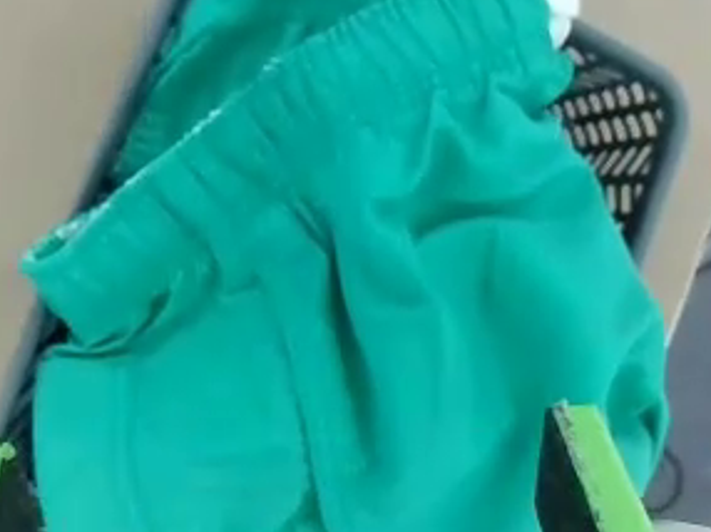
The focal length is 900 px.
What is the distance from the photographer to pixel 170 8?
328 mm

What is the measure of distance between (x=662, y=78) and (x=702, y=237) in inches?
7.04

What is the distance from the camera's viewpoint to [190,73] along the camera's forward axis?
0.32 m

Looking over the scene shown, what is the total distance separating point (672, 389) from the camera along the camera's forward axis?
1539 millimetres

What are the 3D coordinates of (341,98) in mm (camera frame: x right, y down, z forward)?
(-4, -49, 261)

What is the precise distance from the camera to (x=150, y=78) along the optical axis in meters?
0.33

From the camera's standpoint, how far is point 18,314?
17.15 inches

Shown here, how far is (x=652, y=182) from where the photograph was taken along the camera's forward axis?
37.4cm

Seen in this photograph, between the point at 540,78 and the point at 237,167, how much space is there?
0.10 m

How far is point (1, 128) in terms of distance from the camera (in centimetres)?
42.7

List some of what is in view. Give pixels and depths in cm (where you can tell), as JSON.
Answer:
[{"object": "basket", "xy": [617, 120], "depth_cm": 41.2}, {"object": "green shorts", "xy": [356, 394]}]

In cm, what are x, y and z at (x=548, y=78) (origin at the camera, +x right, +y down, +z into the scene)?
(6.2, -6.0, 28.3)

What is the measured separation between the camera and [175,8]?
1.080 feet
